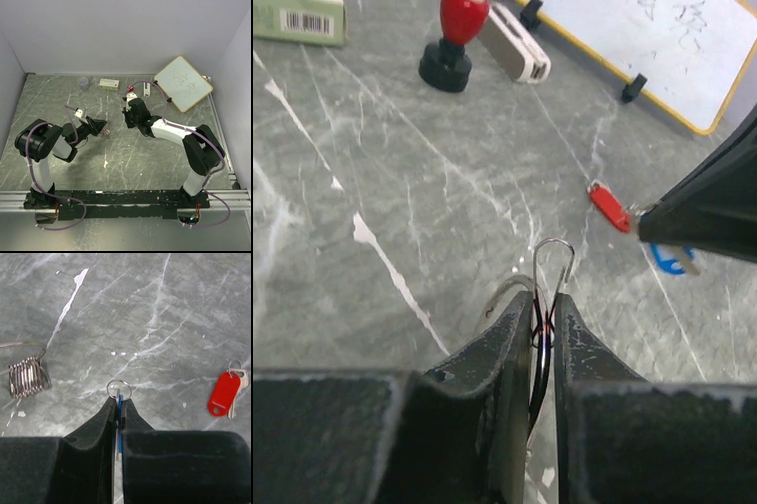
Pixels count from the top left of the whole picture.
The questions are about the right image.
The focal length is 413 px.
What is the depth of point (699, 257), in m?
0.378
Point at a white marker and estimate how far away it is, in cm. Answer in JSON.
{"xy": [513, 42], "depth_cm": 39.5}
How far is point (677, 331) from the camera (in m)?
0.305
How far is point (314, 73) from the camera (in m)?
0.284
